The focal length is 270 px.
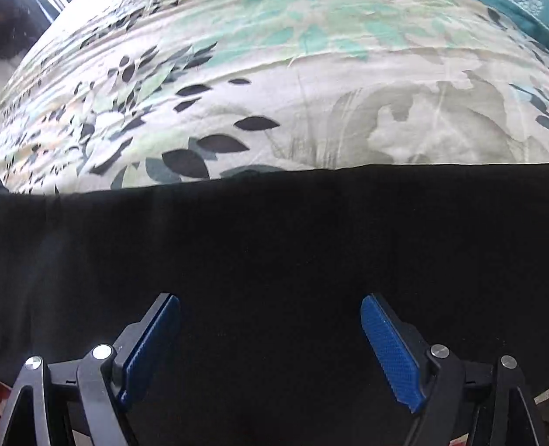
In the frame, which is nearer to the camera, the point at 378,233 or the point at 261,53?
the point at 378,233

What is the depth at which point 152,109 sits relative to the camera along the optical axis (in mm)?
218

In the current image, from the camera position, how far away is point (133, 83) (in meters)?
0.251

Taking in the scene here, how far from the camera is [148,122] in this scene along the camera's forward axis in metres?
0.209

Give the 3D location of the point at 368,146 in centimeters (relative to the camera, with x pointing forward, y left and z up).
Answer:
(15.6, -5.9, 4.8)

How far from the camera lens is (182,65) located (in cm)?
24.2

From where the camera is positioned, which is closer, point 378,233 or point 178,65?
point 378,233

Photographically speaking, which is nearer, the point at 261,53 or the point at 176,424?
the point at 176,424

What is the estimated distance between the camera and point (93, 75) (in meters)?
0.290

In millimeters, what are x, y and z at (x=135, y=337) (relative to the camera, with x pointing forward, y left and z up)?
(79, 48, -40)

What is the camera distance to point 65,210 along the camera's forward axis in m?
0.179

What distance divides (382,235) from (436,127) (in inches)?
3.60

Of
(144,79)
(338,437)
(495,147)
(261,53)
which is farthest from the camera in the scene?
(144,79)

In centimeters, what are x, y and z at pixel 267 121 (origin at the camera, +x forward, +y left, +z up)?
(17.9, 0.5, 7.1)

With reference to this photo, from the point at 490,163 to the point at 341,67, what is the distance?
138 mm

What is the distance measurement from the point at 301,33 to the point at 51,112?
0.382 metres

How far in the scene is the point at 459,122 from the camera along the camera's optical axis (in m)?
0.149

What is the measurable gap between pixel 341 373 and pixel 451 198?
112 millimetres

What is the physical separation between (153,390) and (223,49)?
30.7 centimetres

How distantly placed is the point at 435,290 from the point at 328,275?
0.058 meters

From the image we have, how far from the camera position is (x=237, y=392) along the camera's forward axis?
11.8 centimetres

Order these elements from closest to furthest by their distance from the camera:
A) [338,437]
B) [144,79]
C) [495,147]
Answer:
[338,437]
[495,147]
[144,79]

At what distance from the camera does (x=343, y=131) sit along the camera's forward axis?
0.163m
